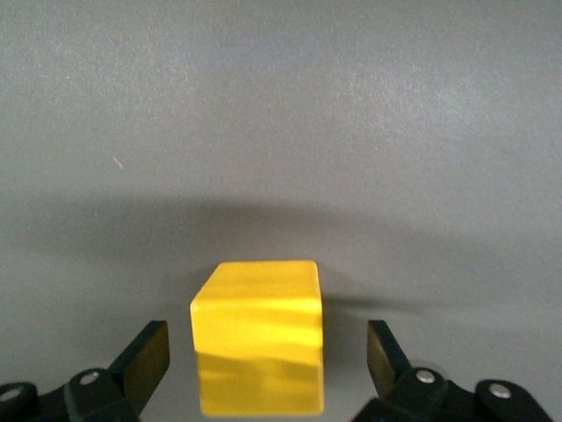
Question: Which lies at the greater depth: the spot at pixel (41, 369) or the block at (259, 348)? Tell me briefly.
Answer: The farther one is the spot at pixel (41, 369).

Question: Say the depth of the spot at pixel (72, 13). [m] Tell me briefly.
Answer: Estimated at 0.157 m.

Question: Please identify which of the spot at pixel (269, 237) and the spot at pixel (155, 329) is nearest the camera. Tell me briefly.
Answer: It's the spot at pixel (155, 329).

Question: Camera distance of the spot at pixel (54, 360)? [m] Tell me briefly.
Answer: Maybe 0.180 m.

